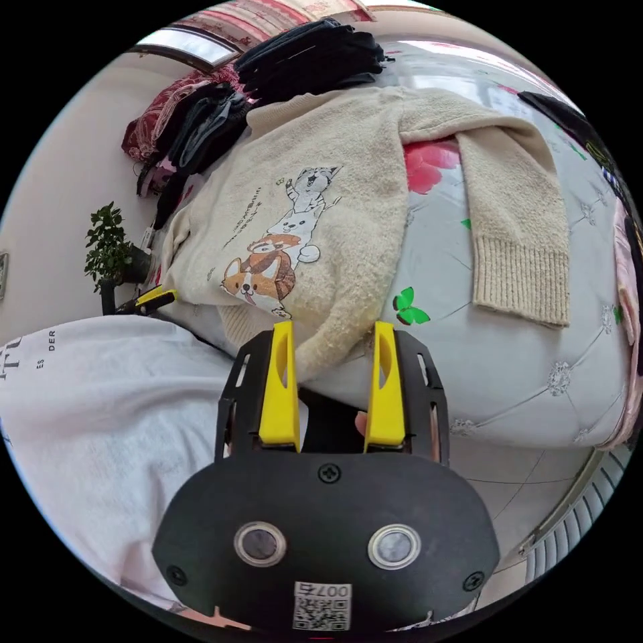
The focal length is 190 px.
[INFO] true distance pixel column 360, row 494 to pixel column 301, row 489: 1.6 cm
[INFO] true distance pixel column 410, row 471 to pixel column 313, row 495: 2.9 cm
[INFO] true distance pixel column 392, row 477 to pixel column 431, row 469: 1.3 cm
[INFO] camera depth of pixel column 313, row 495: 3.9 cm
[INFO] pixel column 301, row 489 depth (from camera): 4.0 cm
